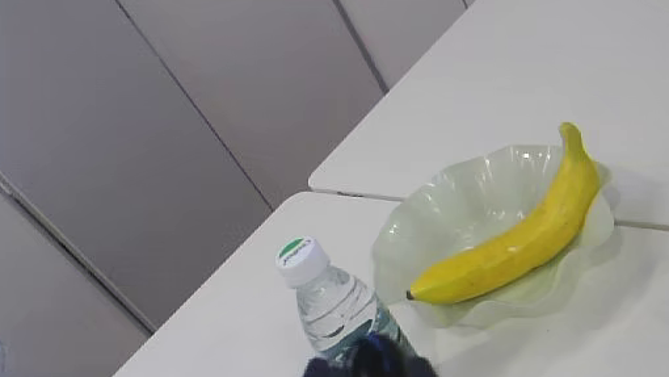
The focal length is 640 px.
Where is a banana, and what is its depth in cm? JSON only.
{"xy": [526, 239], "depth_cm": 54.6}
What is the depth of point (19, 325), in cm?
116.8
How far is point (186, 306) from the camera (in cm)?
81.4
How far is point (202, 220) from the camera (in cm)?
144.2
